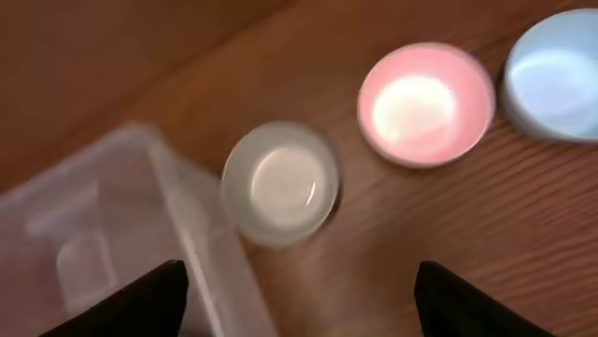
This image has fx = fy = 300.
Prompt: Between the white bowl at pixel column 279, row 183 and point column 272, row 185, what's the distance?
Response: approximately 0.009 m

Prompt: distance point column 199, row 93 and the blue bowl at pixel column 556, row 80
Response: approximately 0.400 m

Prompt: Along the viewing direction, how far away is the white bowl at pixel column 279, row 183?
Response: approximately 0.349 m

Prompt: Of the pink bowl at pixel column 427, row 106 and point column 191, row 33, which is a longer way from the camera?
Response: point column 191, row 33

